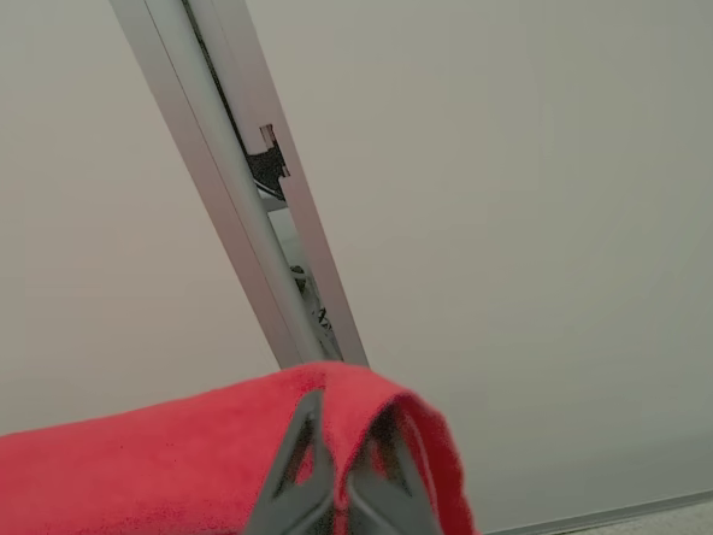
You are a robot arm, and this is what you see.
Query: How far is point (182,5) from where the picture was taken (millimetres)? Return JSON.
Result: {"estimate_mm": 346}
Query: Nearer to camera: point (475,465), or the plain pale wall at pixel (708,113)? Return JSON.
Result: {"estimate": "plain pale wall at pixel (708,113)"}
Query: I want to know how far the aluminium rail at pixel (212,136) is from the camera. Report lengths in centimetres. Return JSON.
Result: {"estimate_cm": 37.4}
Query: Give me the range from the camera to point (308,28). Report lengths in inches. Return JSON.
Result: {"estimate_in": 13.7}
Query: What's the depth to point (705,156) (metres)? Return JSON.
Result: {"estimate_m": 0.375}
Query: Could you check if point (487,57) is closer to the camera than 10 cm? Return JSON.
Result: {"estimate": false}
